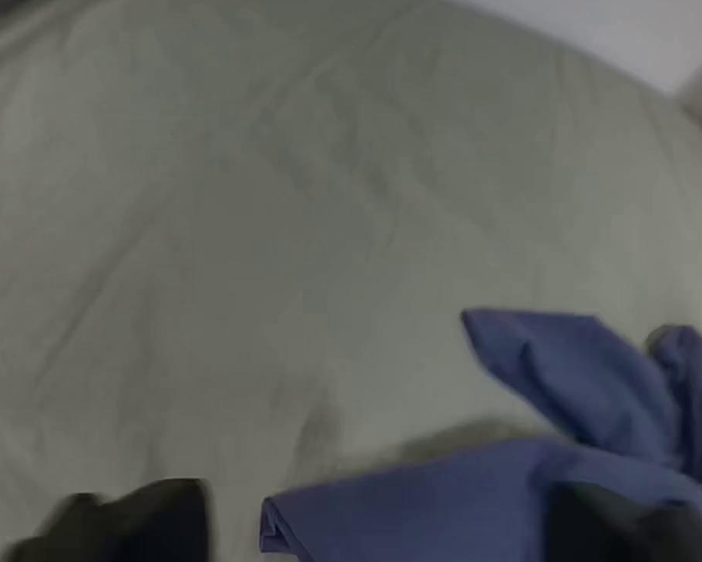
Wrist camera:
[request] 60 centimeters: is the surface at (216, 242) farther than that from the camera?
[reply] no
